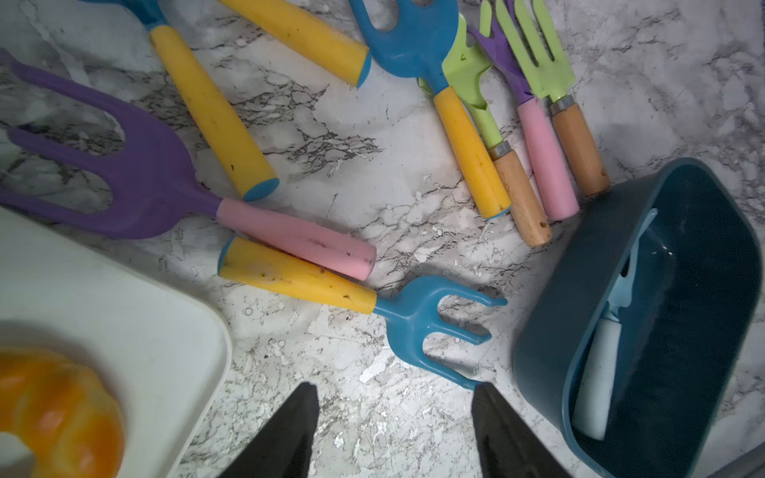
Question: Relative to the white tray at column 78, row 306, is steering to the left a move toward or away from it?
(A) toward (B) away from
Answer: (A)

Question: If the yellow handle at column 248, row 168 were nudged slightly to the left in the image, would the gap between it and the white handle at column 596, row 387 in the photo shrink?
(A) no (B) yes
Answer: (A)

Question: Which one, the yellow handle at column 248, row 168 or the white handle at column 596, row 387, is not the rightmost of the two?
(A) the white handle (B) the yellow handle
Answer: (B)

